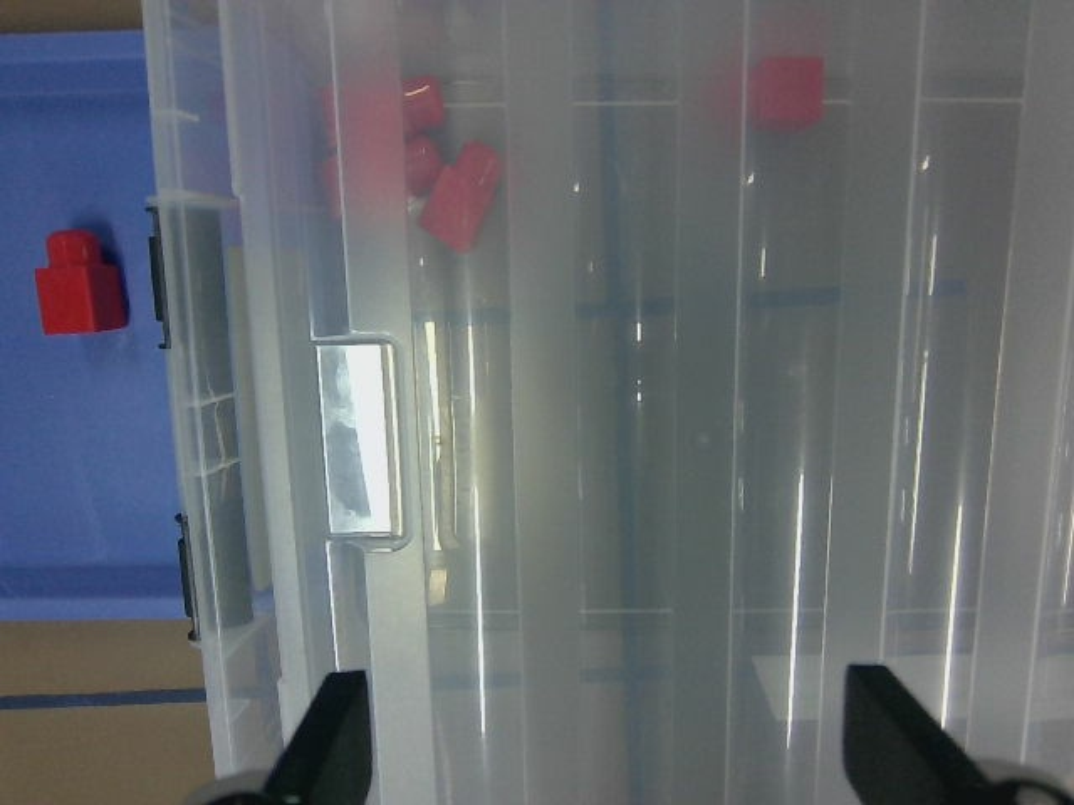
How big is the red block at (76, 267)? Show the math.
Actual span ≈ 5.8 cm
Edges: (71, 229), (86, 331)
Span in pixels = √((86 - 71)² + (331 - 229)²) = 103 px
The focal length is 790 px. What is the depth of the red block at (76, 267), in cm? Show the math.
Depth = focal length · actual span / span in pixels = 790 · 5.8 / 103 = 44.5 cm
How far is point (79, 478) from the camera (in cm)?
48.5
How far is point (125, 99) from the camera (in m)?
0.432
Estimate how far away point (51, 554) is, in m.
0.496
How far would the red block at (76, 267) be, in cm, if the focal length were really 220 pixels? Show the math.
Depth = focal length · actual span / span in pixels = 220 · 5.8 / 103 = 12.4 cm
